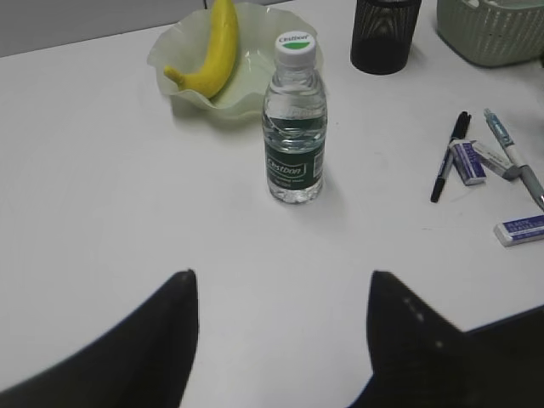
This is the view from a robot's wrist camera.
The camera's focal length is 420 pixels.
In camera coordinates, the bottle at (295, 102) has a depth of 0.34 m.
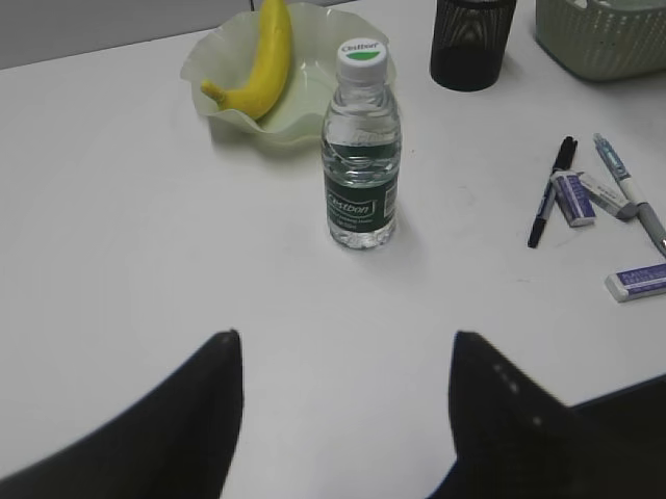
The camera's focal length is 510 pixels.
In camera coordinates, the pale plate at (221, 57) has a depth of 0.55 m.
